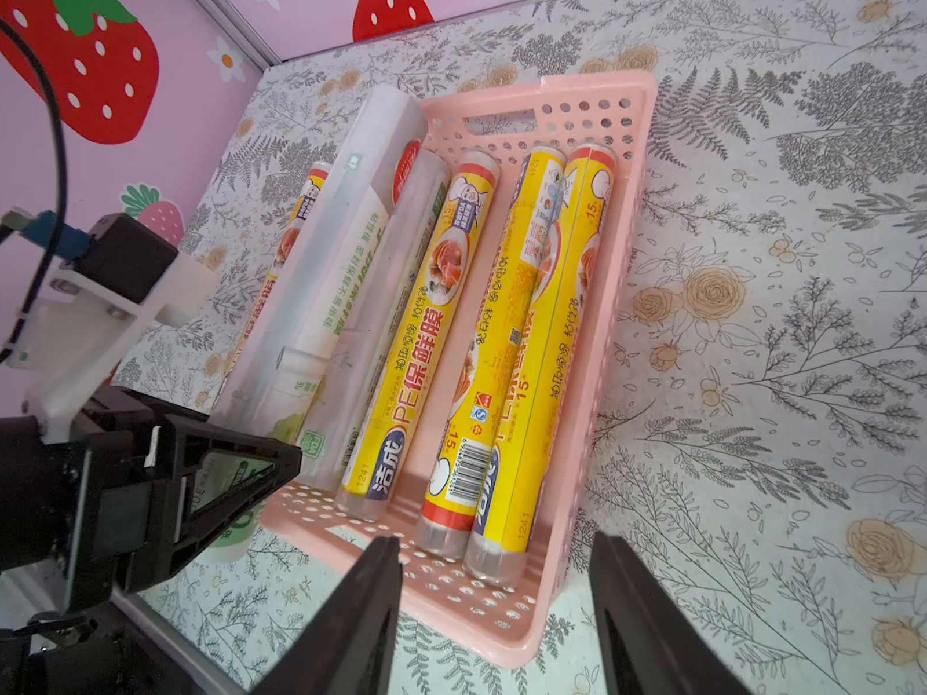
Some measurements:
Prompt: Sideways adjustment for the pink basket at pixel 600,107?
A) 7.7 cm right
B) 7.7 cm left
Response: A)

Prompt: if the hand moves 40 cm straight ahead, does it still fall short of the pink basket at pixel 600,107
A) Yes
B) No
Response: B)

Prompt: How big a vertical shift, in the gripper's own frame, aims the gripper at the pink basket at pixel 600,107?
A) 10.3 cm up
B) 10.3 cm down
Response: A)

